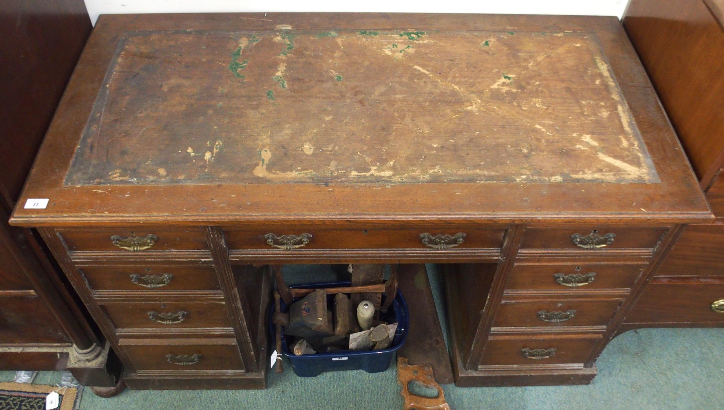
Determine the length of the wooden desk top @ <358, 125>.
It's about 1.18 metres long.
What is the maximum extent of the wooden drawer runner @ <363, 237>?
I make the wooden drawer runner @ <363, 237> about 0.51 metres.
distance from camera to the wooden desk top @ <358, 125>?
About 1.36 metres.
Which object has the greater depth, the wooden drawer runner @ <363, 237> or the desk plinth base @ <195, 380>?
Farther: the desk plinth base
